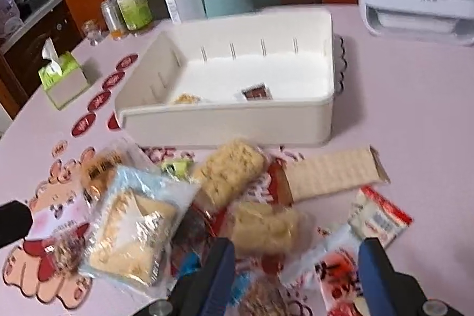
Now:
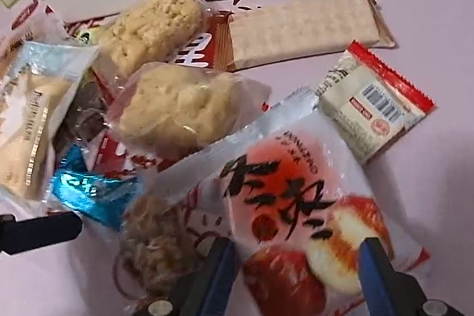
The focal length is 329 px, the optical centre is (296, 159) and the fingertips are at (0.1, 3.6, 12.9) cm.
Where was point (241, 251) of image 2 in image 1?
[327, 306]
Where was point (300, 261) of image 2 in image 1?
[352, 306]
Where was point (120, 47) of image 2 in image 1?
[213, 185]
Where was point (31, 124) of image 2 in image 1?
[154, 236]
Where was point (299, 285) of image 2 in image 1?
out of view
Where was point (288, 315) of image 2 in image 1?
out of view
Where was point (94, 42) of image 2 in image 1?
[182, 174]
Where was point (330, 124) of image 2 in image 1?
[358, 240]
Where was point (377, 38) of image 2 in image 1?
[377, 179]
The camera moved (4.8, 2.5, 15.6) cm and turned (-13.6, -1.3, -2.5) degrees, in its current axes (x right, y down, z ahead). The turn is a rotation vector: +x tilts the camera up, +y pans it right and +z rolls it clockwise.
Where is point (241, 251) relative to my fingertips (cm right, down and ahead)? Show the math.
Same point in image 1: (327, 306)
Lens distortion: noticeable, but triangulation still works here
Without the rotation = (327, 306) rotated by (13.6, 1.3, 2.5) degrees = (328, 221)
Shift in x = 328 - 241 = 87 px
Pixels from centre = 328 - 296 = 32 px
Depth = (focal length * move right - pixels from centre * move ahead) / shift = (329 * 4.8 - 32 * 15.6) / 87 = (1579.2 - 499.2) / 87 = 1080 / 87 = 12.4 cm
Right of the camera ~ -2.2 cm
Down from the camera ~ 3.6 cm
From the fingertips = (right, down, depth) - fingertips = (-2.2, 3.6, 12.4) - (0.1, 3.6, 12.9) = (-2.3, 0.0, -0.5) cm
Between the fingers? maybe
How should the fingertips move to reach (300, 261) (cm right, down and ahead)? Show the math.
Same point in image 1: (352, 306)
Lens distortion: too large to triangulate
Estimated depth ~ 12.4 cm
Right of the camera ~ 0.2 cm
Down from the camera ~ 4.0 cm
From the fingertips = (right, down, depth) - fingertips = (0.2, 4.0, 12.4) - (0.1, 3.6, 12.9) = (0.1, 0.4, -0.5) cm
Between the fingers? yes
